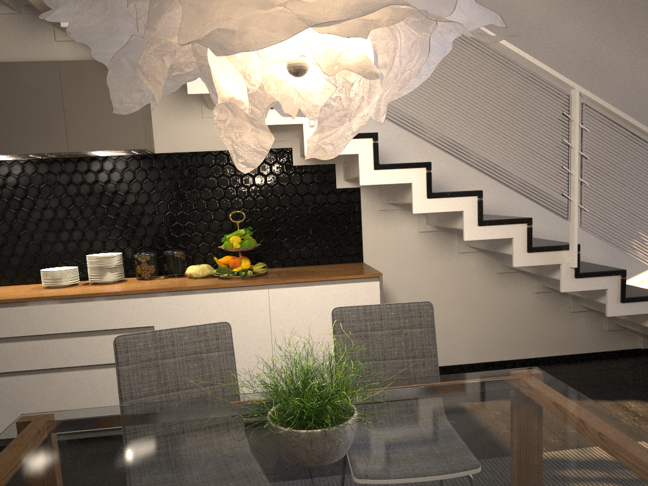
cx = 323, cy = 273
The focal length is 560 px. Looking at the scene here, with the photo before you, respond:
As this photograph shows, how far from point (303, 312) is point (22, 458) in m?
2.03

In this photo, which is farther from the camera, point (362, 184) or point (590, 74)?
point (590, 74)

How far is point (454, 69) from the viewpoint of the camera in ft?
9.81

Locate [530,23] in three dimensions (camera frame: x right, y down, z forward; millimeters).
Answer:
(1461, -1768, 3962)

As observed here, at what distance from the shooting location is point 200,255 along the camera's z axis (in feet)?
12.7

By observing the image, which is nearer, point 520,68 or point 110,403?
point 520,68

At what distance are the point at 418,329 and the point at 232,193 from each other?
6.52ft

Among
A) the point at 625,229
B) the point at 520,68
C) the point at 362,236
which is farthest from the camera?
the point at 362,236

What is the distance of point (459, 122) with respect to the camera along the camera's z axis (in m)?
3.03

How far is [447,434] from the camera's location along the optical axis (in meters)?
1.53

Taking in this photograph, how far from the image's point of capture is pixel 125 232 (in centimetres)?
379

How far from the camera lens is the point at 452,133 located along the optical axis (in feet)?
9.95

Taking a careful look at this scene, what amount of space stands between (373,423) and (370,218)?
8.26 ft

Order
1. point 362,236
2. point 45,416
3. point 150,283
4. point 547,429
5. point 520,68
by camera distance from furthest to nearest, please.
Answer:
point 362,236 > point 150,283 > point 520,68 > point 45,416 > point 547,429

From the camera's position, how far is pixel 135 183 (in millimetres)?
3755

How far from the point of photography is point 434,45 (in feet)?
4.87

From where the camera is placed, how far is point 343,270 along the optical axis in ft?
12.0

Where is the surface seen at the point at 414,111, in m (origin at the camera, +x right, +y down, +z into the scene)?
(0.48, -0.87, 2.99)

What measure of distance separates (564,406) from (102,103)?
299cm

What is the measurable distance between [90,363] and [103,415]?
64.0 inches

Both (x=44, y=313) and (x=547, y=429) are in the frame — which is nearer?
(x=547, y=429)

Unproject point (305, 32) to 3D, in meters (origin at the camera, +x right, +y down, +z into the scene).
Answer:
(-0.04, -0.51, 1.18)

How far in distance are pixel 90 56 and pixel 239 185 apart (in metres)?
1.25
